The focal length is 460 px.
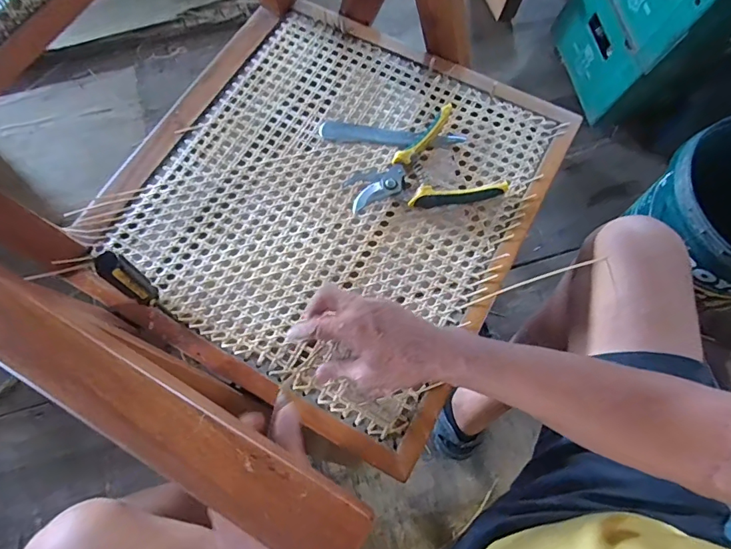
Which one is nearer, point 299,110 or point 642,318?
point 642,318

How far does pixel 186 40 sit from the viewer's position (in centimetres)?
117.2

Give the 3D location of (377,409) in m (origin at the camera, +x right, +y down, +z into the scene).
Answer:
(0.013, 0.143, 0.487)

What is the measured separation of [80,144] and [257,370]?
35.44 inches

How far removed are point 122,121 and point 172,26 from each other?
0.30 m

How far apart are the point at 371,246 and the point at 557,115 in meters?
0.30

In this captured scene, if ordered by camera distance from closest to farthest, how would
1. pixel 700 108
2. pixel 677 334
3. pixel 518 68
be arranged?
pixel 677 334, pixel 700 108, pixel 518 68

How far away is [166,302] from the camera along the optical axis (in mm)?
518

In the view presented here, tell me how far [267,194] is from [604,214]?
83.1cm

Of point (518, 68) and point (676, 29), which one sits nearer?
point (676, 29)

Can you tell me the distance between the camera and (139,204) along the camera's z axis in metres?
0.56

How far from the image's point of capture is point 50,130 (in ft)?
3.55

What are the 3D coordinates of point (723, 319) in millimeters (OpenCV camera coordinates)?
(712, 89, 915)

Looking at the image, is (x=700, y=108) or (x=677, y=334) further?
(x=700, y=108)

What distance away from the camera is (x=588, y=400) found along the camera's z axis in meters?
0.36

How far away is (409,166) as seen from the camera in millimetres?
568

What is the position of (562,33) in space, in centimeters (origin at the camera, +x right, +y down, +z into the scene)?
(51.3, -62.5, 119.3)

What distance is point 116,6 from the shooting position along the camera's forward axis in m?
1.18

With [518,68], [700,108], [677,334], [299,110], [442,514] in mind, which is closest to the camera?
[677,334]

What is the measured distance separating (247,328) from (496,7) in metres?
1.17

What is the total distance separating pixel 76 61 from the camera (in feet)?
3.81

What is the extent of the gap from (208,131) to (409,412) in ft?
1.40

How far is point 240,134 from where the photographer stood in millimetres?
595
